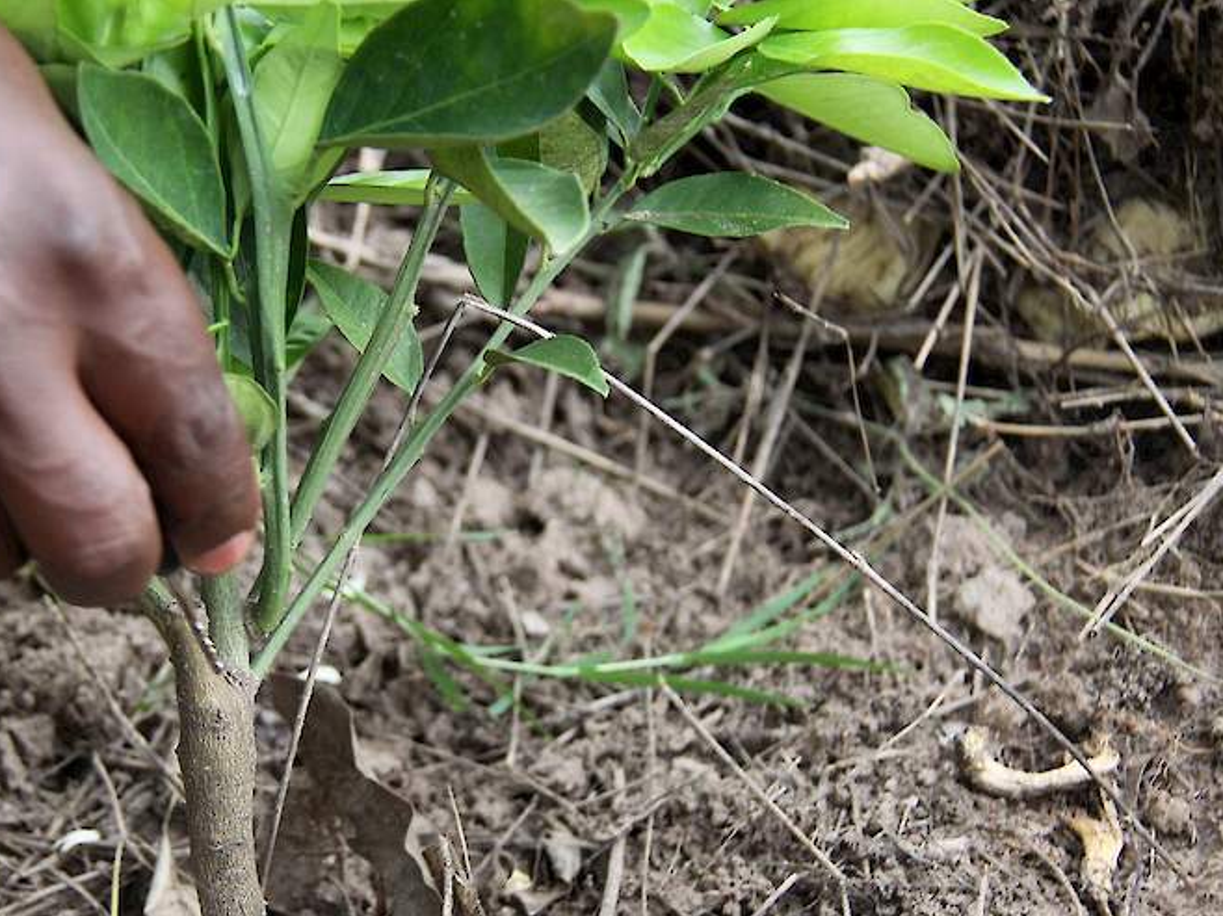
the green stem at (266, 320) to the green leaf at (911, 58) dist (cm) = 9.7
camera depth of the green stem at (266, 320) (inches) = 11.7
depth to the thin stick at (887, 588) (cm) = 32.5
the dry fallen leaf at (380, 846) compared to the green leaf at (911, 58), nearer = green leaf
